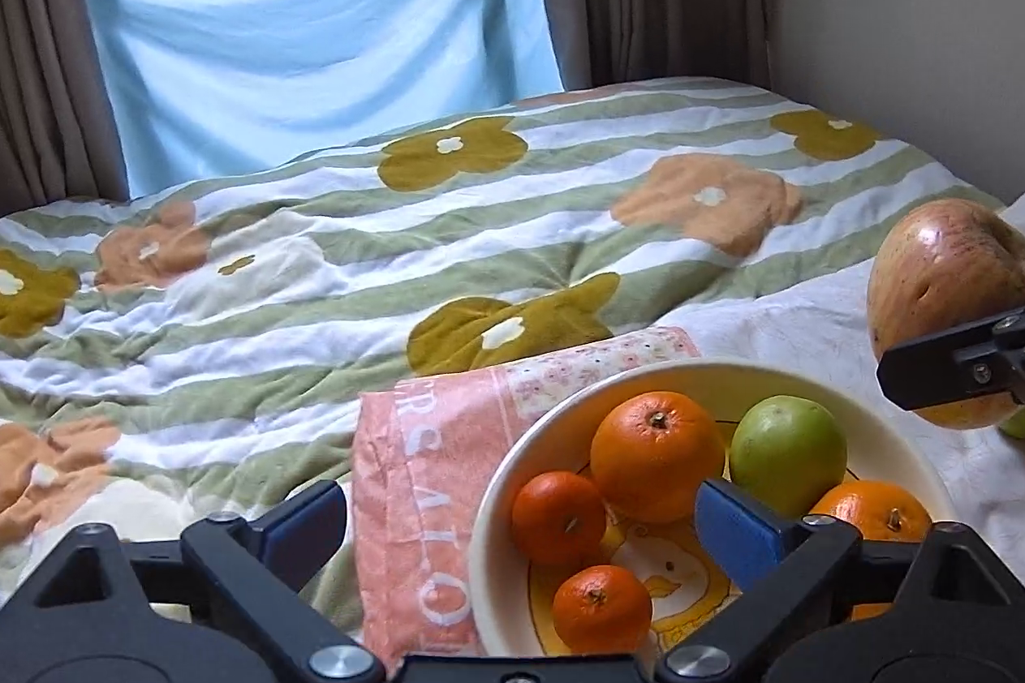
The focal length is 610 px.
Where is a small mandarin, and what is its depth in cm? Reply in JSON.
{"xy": [602, 607], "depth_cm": 19.5}
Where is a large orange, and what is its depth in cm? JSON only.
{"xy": [656, 456], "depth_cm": 23.1}
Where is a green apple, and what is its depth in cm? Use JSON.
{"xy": [789, 456], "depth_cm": 22.0}
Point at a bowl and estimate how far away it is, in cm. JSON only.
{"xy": [910, 465], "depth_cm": 22.0}
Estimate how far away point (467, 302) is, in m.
0.720
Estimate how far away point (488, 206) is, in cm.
88.5
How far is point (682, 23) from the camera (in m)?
1.324
